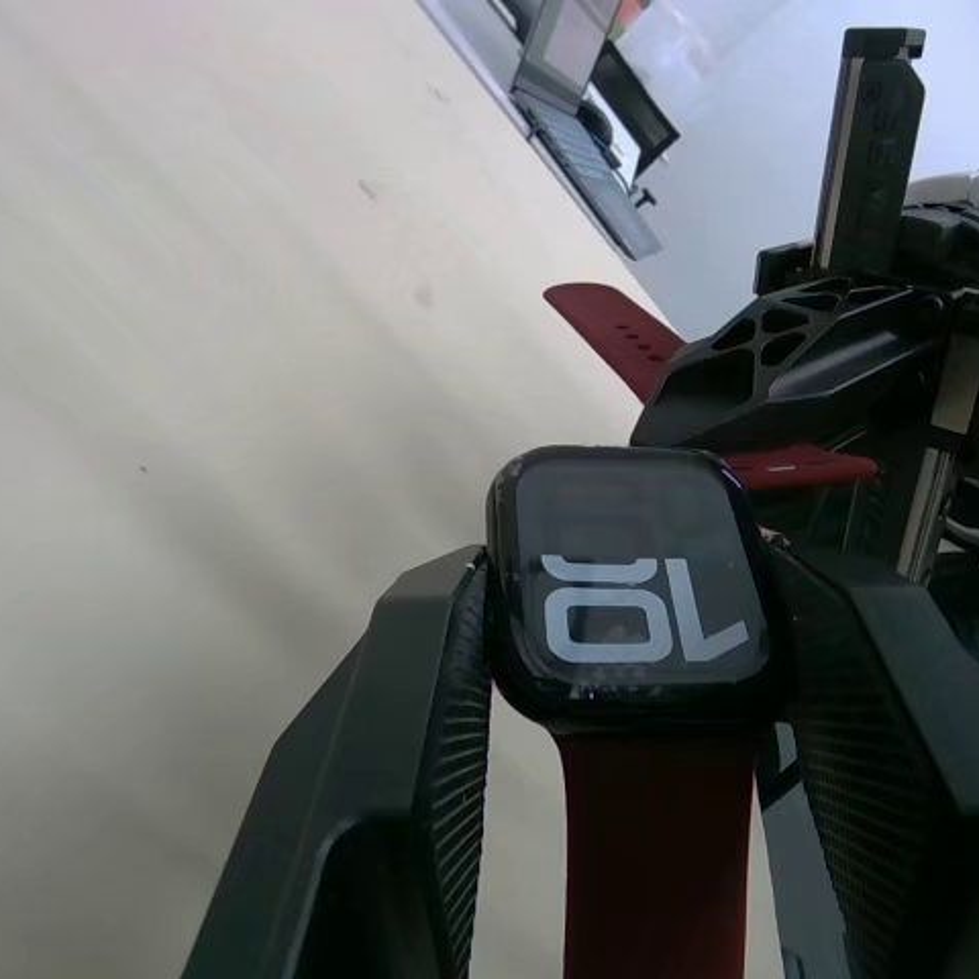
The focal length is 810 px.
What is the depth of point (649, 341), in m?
0.150
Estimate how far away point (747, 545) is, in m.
0.098
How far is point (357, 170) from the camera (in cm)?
31.5
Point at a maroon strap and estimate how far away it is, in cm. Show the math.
Position in the image: (657, 806)
Edge pixels: (568, 857), (747, 857)
Span in pixels = 747 - 568 = 179 px
Physical span ≈ 1.9 cm
Depth = focal length × physical span / span in pixels = 810 × 1.9 / 179 = 8.6 cm
